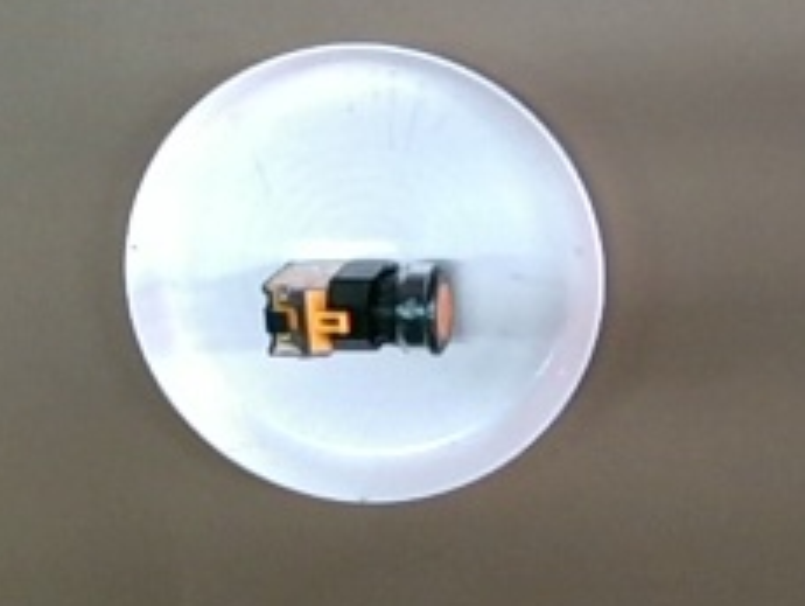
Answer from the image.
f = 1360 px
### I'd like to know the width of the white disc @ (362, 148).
Probably around 18.5 centimetres.

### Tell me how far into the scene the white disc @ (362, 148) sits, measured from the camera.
I'd say 52.8 centimetres.

